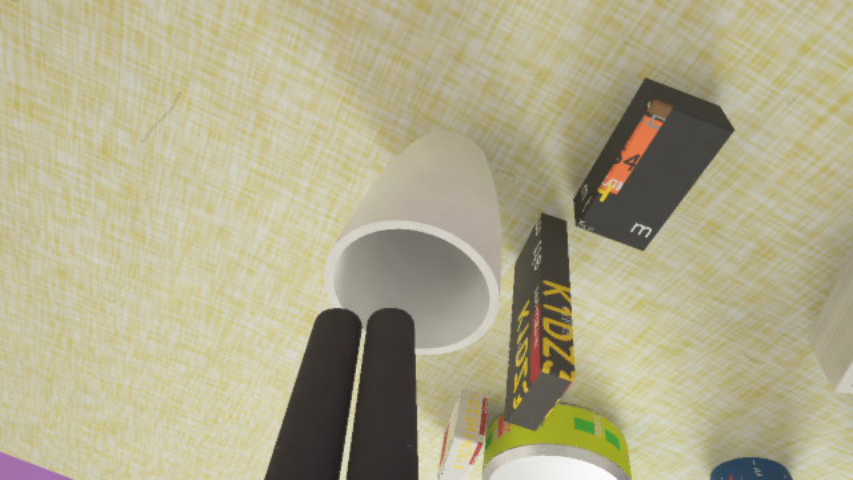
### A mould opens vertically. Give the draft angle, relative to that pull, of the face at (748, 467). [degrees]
8°

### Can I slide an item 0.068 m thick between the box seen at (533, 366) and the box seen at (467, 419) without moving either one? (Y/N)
Y

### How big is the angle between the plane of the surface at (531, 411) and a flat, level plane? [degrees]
0°

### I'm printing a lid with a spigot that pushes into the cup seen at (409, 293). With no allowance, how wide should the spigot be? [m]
0.051 m

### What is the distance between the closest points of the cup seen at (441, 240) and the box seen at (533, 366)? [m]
0.018 m

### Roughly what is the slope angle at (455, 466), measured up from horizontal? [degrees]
0°

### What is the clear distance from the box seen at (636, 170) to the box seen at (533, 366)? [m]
0.011 m

